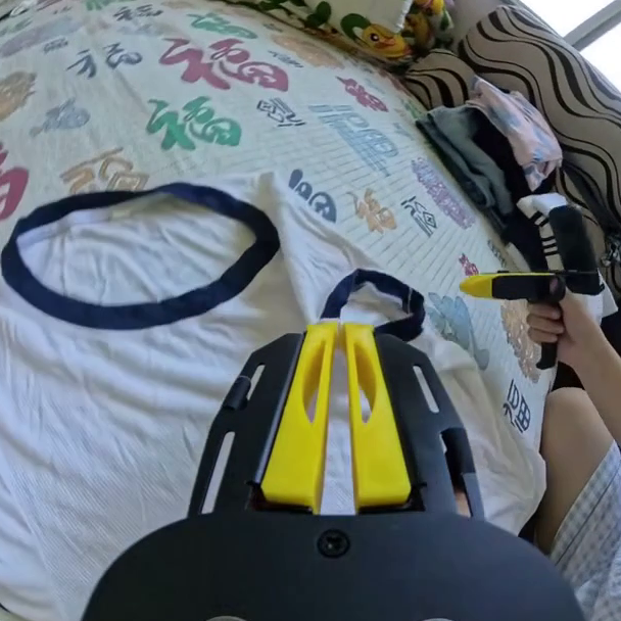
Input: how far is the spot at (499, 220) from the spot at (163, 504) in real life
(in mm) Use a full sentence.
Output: Between the spot at (163, 504) and the spot at (499, 220), the distance is 908 mm.
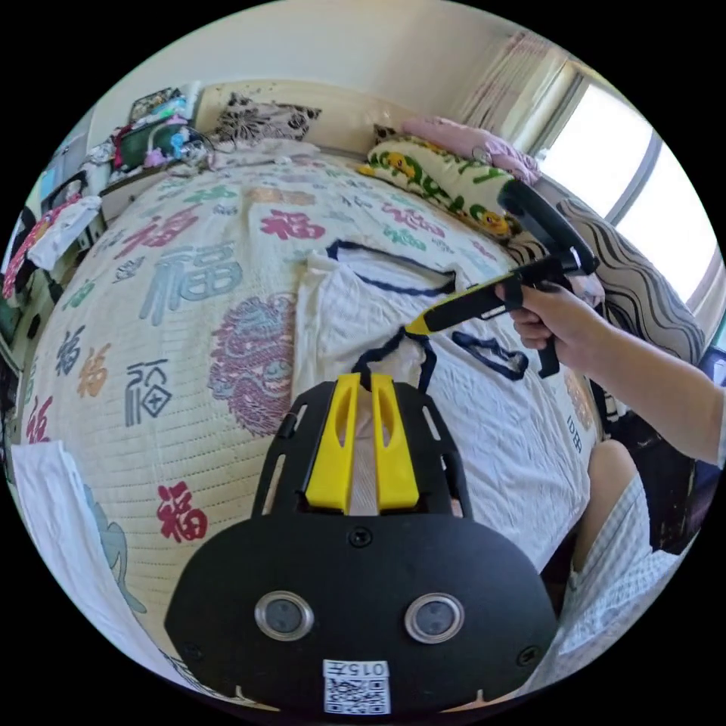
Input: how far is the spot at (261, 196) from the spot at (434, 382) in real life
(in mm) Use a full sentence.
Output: Between the spot at (434, 382) and the spot at (261, 196), the distance is 696 mm.
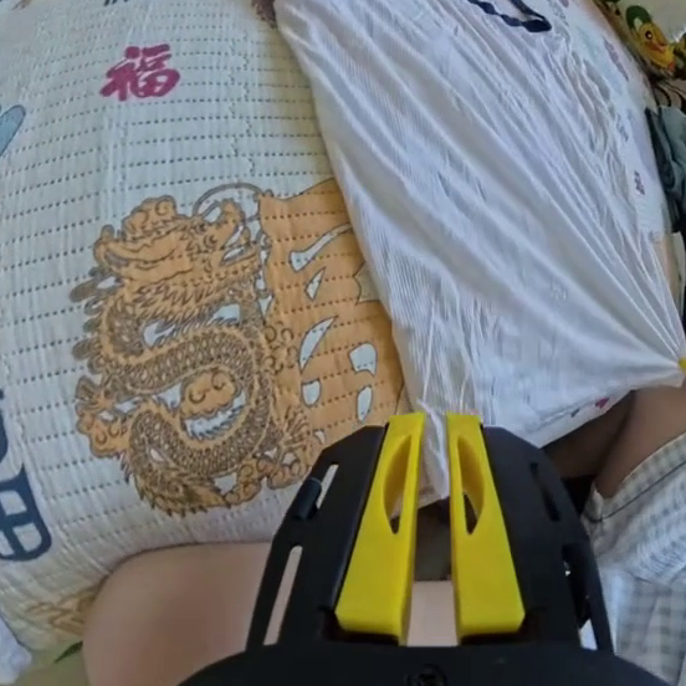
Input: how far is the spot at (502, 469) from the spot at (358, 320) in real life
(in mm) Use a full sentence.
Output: Between the spot at (358, 320) and the spot at (502, 469), the distance is 195 mm.
